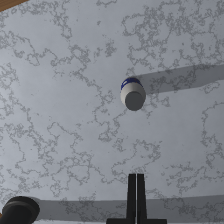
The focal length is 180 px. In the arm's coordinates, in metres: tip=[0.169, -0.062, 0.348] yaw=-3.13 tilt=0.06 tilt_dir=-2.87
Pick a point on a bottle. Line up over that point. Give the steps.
Bottle: at (132, 93)
Spot straight below the gripper: (128, 97)
Gap right in the picture ≈ 0.004 m
Gap up in the picture ≈ 0.038 m
Picture right, in the arm's axes = (cos(yaw), sin(yaw)) = (cos(-3.13), sin(-3.13)) = (-1.000, -0.012)
Picture up, in the arm's axes = (-sin(yaw), cos(yaw)) = (0.012, -1.000)
Move = gap right × picture right + gap up × picture up = 0.004 × (-1.000, -0.012) + 0.038 × (0.012, -1.000) = (-0.004, -0.038) m
Target = tip + move = (0.169, -0.062) + (-0.004, -0.038) = (0.165, -0.100) m
Length of the move = √((-0.004)² + (-0.038)²) = 0.038 m
Lined up before the move (within 0.02 m)? 0.038 ≥ 0.02, so no
